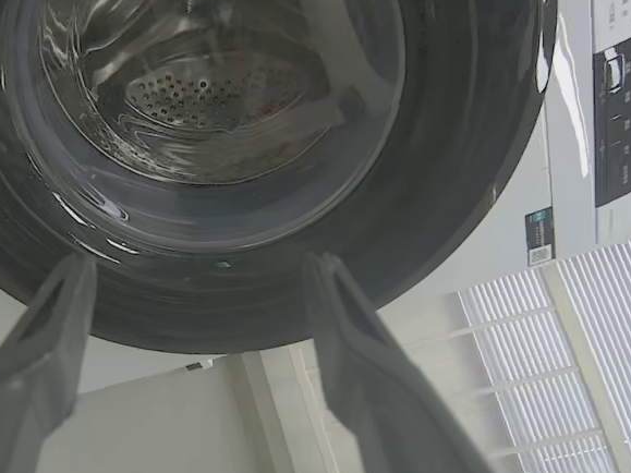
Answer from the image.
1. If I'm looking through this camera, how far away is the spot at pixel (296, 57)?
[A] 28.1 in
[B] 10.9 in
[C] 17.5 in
[C] 17.5 in
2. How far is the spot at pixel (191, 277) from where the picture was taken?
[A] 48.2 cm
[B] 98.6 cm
[A] 48.2 cm
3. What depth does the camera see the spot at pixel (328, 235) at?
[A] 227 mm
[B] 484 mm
[B] 484 mm
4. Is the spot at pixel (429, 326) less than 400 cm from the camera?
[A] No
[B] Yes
[B] Yes
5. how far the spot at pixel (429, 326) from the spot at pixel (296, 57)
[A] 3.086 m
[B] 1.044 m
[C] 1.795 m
[C] 1.795 m
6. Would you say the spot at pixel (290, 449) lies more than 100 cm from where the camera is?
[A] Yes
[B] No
[A] Yes
